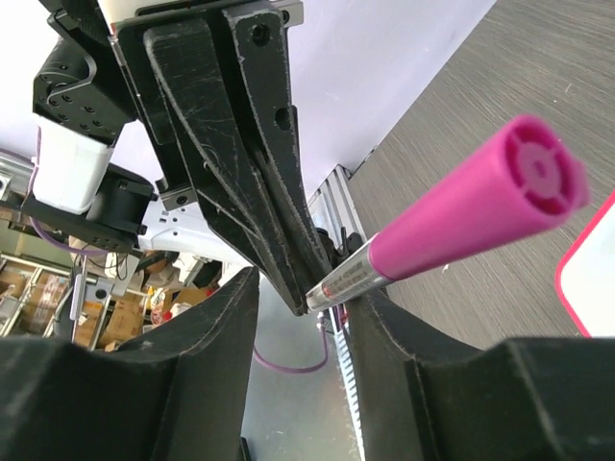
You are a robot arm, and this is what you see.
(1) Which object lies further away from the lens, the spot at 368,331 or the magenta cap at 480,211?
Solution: the spot at 368,331
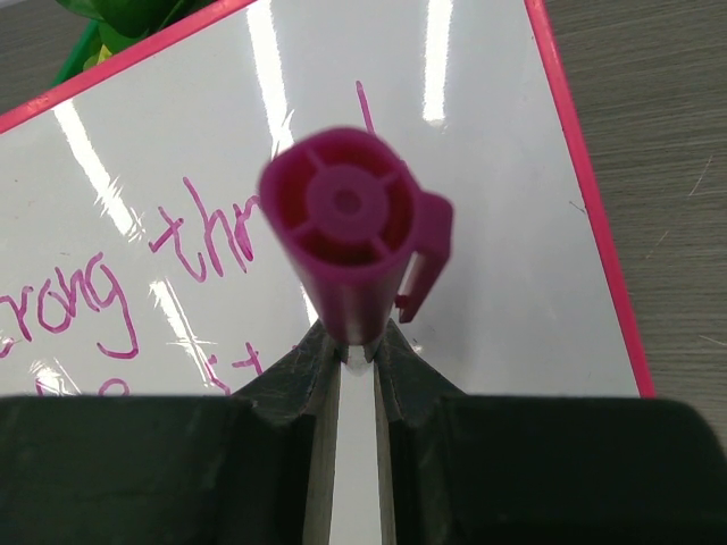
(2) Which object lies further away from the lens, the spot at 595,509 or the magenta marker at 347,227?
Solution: the magenta marker at 347,227
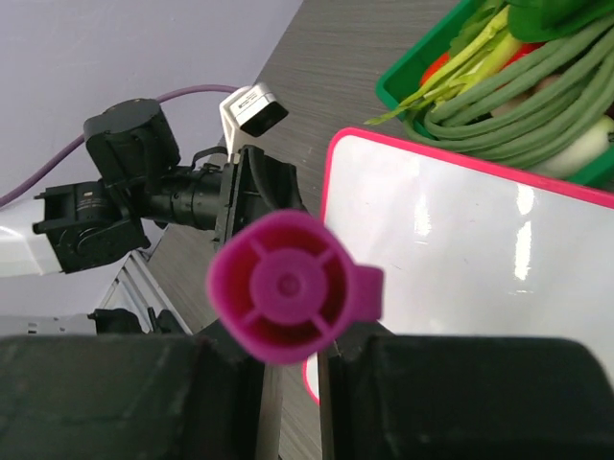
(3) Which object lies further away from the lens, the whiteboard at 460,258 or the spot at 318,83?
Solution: the spot at 318,83
